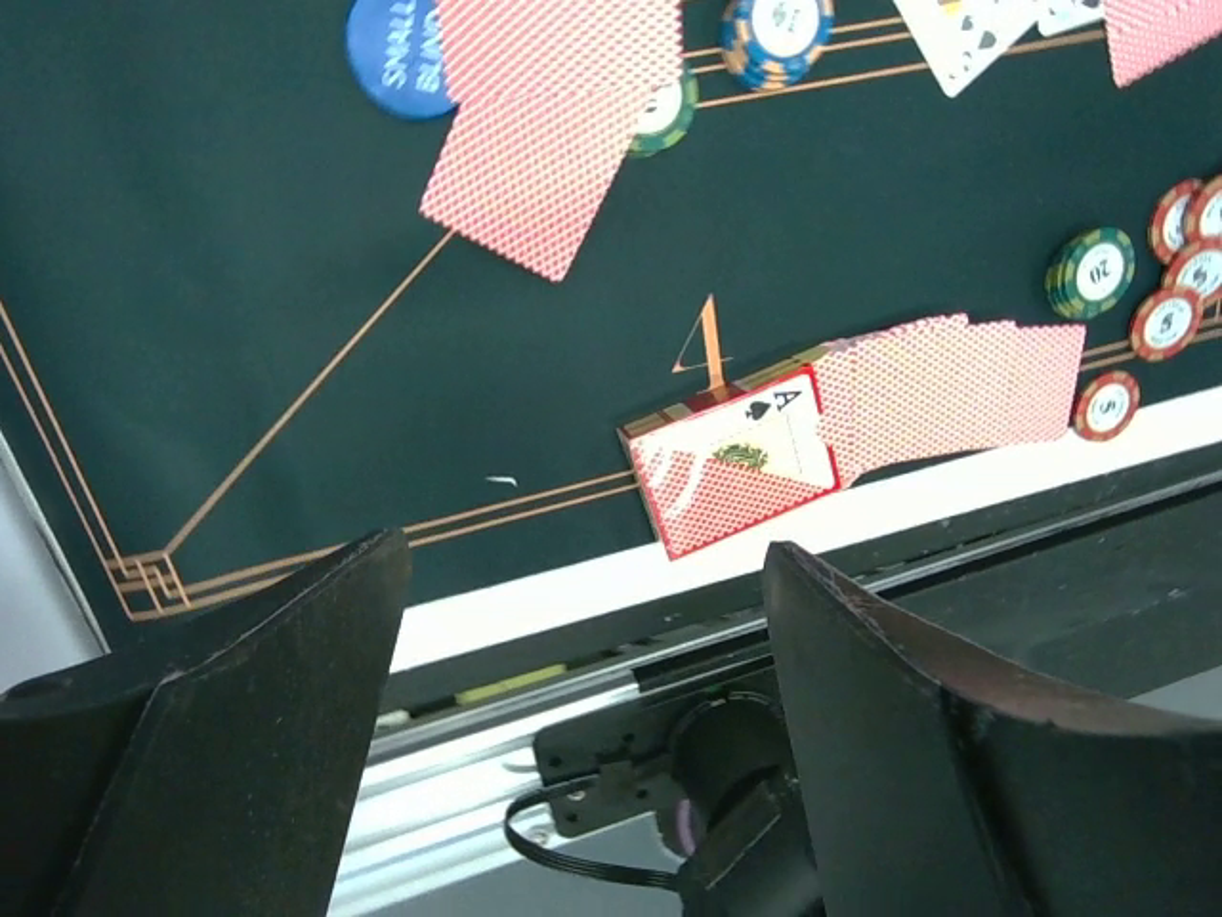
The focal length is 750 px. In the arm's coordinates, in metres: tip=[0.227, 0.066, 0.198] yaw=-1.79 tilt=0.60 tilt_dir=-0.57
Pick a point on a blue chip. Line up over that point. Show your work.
Blue chip: pixel (392, 33)
Where the gripper would land: (500, 368)
Gap right in the picture ≈ -0.034 m
Gap up in the picture ≈ 0.127 m
Picture right, in the arm's axes = (cos(yaw), sin(yaw)) = (cos(-1.79), sin(-1.79)) = (-0.217, -0.976)
Picture up, in the arm's axes = (-sin(yaw), cos(yaw)) = (0.976, -0.217)
Move = gap right * picture right + gap up * picture up = -0.034 * (-0.217, -0.976) + 0.127 * (0.976, -0.217) = (0.131, 0.006) m
New position = tip + move = (0.227, 0.066) + (0.131, 0.006) = (0.358, 0.072) m
Distance to move = sqrt(0.131^2 + 0.006^2) = 0.131 m
Already lined up (within 0.02 m)? 0.131 >= 0.02, so no
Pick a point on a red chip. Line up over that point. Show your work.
Red chip: pixel (1110, 402)
Where the gripper would land: (500, 368)
Gap right in the picture ≈ 0.326 m
Gap up in the picture ≈ -0.031 m
Picture right, in the arm's axes = (cos(yaw), sin(yaw)) = (cos(-1.79), sin(-1.79)) = (-0.217, -0.976)
Picture up, in the arm's axes = (-sin(yaw), cos(yaw)) = (0.976, -0.217)
Move = gap right * picture right + gap up * picture up = 0.326 * (-0.217, -0.976) + (-0.031) * (0.976, -0.217) = (-0.101, -0.311) m
New position = tip + move = (0.227, 0.066) + (-0.101, -0.311) = (0.126, -0.245) m
Distance to move = sqrt((-0.101)^2 + (-0.311)^2) = 0.327 m
Already lined up (within 0.02 m)? 0.327 >= 0.02, so no
